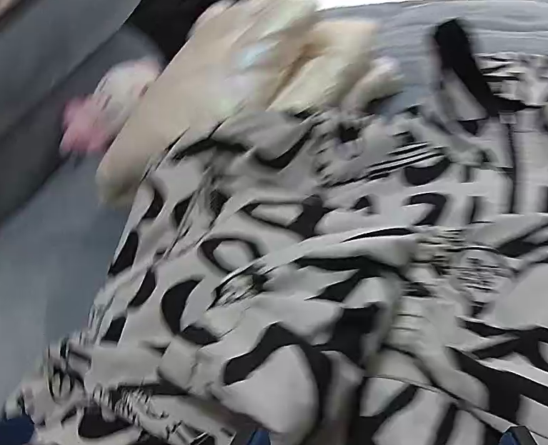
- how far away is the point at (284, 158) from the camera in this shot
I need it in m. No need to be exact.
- The depth is 0.49 m.
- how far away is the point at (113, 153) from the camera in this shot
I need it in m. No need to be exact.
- The depth is 0.63 m.
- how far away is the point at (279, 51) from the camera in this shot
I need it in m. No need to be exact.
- The depth is 0.54 m.
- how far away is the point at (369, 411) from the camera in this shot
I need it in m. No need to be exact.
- The depth is 0.26 m.
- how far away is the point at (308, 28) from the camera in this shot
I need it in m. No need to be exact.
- The depth is 0.55 m.
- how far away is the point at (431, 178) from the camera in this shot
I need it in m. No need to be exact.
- The depth is 0.45 m.
